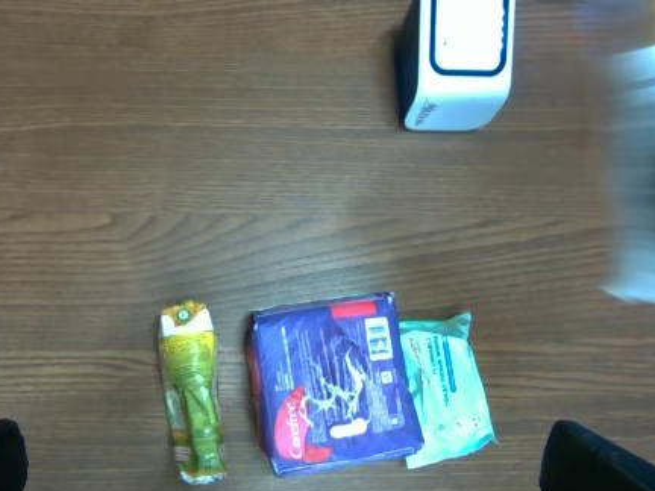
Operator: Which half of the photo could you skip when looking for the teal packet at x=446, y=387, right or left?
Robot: left
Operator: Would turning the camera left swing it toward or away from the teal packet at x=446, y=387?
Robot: away from
